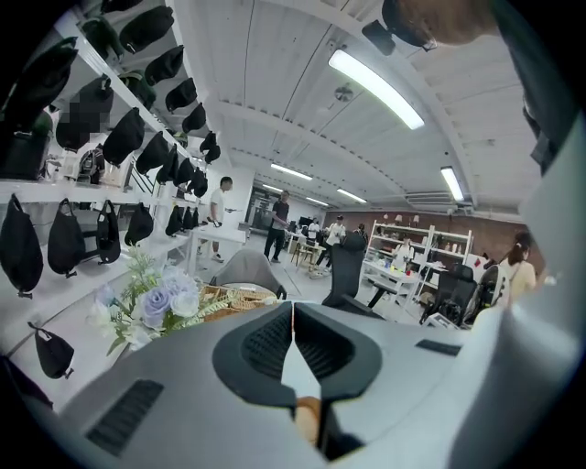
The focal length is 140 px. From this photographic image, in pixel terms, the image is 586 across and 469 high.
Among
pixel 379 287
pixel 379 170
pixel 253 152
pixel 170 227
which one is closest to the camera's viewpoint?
pixel 170 227

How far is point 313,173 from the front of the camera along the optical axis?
4388 mm

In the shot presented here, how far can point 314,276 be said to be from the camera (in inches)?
126.12

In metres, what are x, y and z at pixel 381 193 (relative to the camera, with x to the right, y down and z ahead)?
(3.033, -1.388, 4.149)

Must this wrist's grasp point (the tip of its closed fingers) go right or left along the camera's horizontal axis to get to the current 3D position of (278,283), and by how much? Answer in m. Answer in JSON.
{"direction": "left", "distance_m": 0.109}

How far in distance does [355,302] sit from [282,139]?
3370 millimetres

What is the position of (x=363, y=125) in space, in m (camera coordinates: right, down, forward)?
(1.154, -1.750, 1.747)

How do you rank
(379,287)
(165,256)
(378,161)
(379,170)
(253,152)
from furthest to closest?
1. (253,152)
2. (379,170)
3. (378,161)
4. (165,256)
5. (379,287)

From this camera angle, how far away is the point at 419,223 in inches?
121.92

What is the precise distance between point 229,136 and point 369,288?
5.327 meters

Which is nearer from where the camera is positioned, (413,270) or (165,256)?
(165,256)

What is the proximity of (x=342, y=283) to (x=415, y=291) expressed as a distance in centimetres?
314.0

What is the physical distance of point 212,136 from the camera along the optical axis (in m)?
1.160

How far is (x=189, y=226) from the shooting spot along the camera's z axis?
1.284 meters

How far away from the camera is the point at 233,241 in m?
1.481

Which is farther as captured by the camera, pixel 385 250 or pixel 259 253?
pixel 385 250

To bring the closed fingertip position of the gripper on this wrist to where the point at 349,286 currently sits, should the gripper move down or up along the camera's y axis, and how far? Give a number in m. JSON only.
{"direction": "down", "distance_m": 0.453}

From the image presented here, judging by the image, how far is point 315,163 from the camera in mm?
3647

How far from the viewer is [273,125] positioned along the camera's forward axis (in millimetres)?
2158

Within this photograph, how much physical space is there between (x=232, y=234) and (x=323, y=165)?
3174mm

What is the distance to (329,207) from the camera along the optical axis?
564.9 cm

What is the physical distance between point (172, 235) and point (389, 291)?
82.15 inches

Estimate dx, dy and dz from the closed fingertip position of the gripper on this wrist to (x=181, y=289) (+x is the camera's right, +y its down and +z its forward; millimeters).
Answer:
(-171, 29, 54)

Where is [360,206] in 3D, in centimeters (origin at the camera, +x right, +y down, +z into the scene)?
(276.3, -113.3, 524.1)

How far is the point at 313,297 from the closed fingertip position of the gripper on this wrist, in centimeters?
234.4

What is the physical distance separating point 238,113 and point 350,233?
2.757 meters
